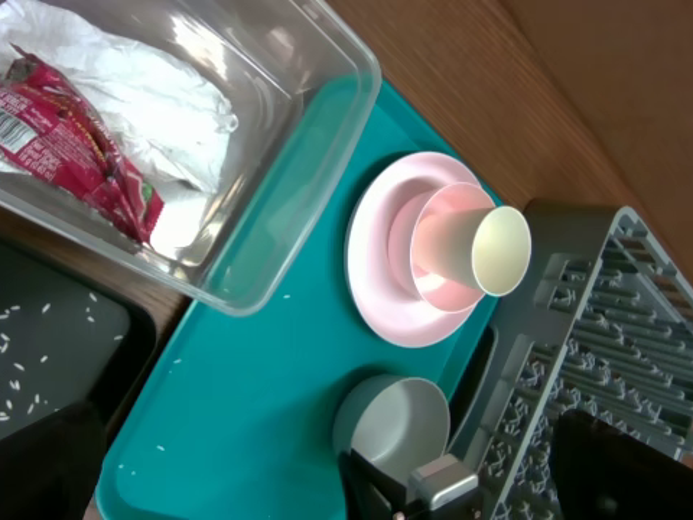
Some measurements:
claw tip to the crinkled red printed snack wrapper seen at 25,116 distance - 0.242m
